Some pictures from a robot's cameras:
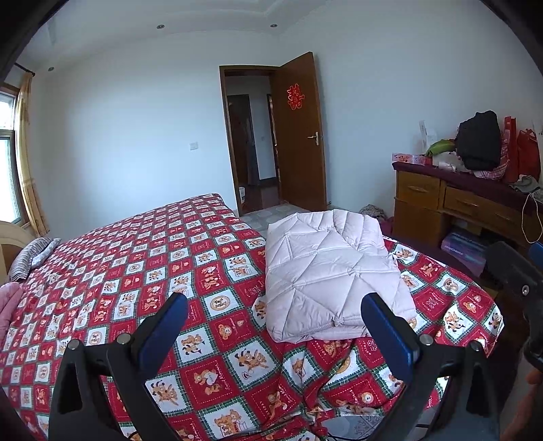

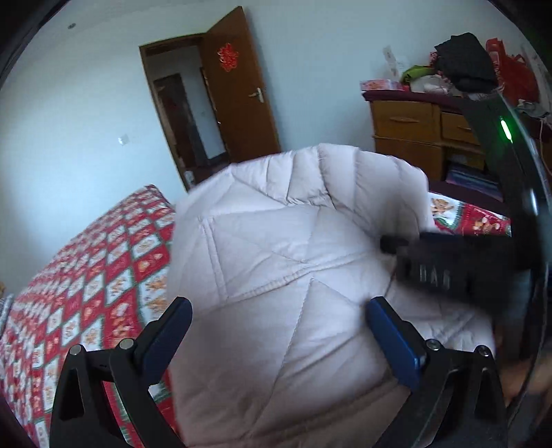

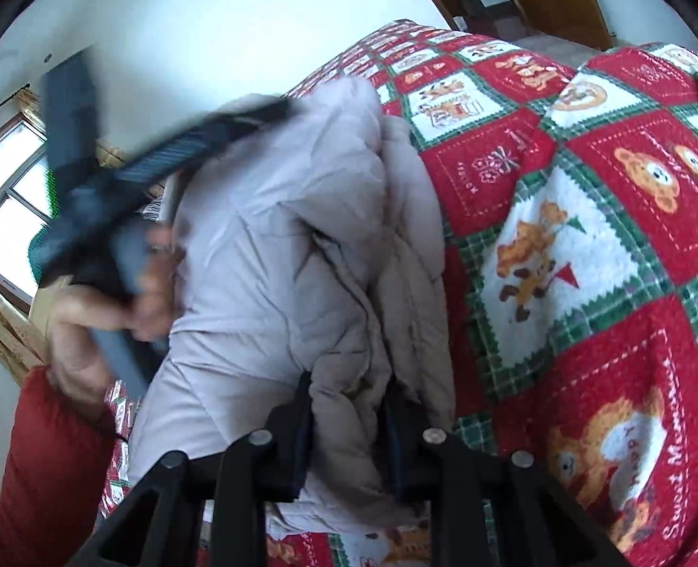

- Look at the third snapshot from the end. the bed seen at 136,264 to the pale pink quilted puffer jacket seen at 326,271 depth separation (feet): 1.0
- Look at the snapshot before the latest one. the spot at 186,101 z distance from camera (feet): 9.7
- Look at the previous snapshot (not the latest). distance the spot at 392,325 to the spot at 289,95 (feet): 6.4
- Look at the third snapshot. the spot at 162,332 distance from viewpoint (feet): 0.5
